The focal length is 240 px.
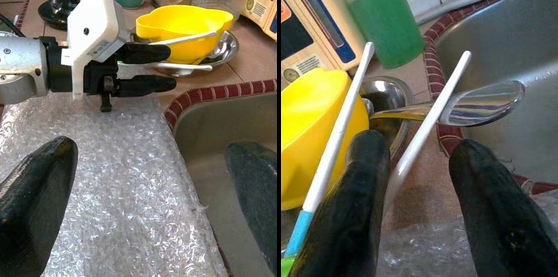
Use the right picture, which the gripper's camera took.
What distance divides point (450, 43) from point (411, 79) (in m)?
0.120

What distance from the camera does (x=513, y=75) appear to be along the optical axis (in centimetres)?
39.6

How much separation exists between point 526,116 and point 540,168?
0.312 ft

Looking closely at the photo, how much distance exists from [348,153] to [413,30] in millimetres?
229

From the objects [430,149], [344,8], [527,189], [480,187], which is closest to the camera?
[480,187]

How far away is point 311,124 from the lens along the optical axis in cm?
11.8

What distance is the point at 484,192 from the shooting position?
0.072m

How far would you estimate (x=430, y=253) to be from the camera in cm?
9.7

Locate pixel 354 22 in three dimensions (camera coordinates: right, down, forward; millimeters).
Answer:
(-72, -128, 259)

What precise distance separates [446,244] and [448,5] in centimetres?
34.1

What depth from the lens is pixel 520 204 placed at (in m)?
0.066

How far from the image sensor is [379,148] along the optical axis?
90 millimetres

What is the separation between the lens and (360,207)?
0.061m

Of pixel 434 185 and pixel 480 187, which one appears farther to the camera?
pixel 434 185

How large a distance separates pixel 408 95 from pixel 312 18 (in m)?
0.166

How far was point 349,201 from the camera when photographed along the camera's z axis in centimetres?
6.1

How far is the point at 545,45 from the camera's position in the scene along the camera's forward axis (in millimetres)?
373

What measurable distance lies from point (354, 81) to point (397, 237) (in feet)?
0.274

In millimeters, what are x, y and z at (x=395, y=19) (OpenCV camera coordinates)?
(-26, -127, 254)

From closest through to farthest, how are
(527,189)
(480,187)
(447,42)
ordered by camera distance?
(480,187), (527,189), (447,42)

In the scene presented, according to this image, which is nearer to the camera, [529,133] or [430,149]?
[430,149]

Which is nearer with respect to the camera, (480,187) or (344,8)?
(480,187)

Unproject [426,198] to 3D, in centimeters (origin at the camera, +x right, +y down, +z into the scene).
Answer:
(0.3, 3.3, 13.3)
